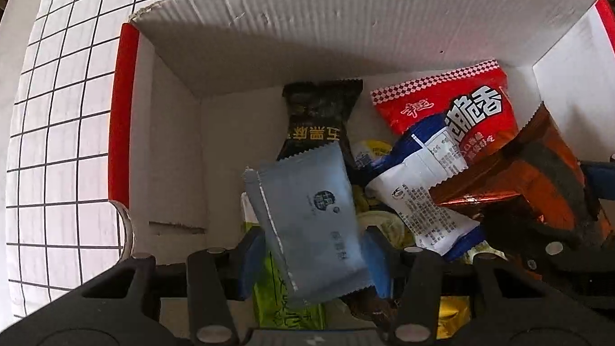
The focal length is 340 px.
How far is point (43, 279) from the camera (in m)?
0.224
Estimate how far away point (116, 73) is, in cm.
13.9
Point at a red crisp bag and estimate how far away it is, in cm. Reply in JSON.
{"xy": [449, 115], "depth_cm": 20.3}
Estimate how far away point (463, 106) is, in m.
0.203
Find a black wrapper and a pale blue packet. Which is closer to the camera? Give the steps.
Black wrapper: pixel (318, 120), depth ≈ 20.1 cm
Pale blue packet: pixel (314, 228), depth ≈ 18.0 cm
Compare the depths: 18.0 < 20.1
Closer to the camera: pale blue packet
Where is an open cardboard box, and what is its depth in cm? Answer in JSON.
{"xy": [341, 34], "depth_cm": 19.0}
